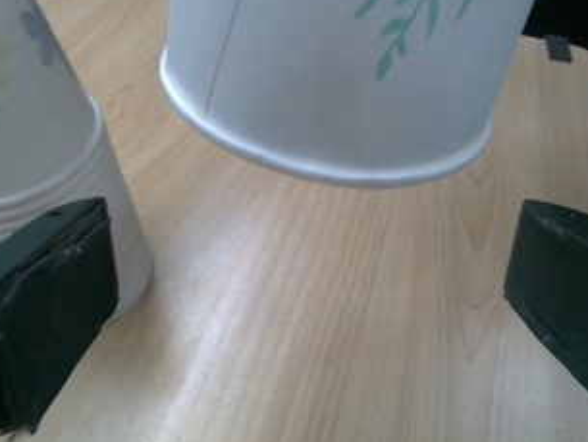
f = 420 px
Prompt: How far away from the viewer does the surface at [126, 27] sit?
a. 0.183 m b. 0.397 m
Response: b

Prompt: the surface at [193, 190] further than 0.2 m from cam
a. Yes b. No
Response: a

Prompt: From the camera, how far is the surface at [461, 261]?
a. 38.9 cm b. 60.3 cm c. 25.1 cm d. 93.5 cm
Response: c

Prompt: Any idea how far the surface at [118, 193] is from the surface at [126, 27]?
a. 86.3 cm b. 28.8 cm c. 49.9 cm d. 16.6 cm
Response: b

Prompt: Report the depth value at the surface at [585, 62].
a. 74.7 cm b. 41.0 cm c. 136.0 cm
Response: b

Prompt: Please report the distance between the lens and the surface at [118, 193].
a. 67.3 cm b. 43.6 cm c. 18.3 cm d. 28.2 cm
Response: c

